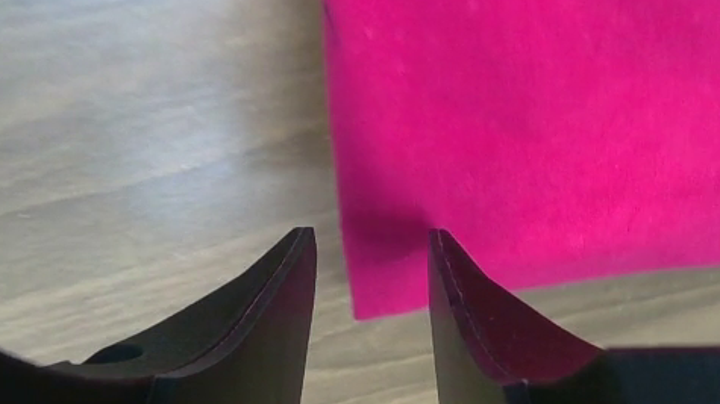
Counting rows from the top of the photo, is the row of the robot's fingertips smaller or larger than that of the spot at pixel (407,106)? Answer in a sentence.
The row number is larger for the robot's fingertips.
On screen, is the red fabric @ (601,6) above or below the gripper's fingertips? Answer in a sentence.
In the camera image, the red fabric @ (601,6) is above the gripper's fingertips.
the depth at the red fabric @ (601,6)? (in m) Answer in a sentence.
The camera sees the red fabric at a depth of 0.145 m.
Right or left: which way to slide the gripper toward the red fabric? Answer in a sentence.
Compared with the jaws, the red fabric is off to the right.
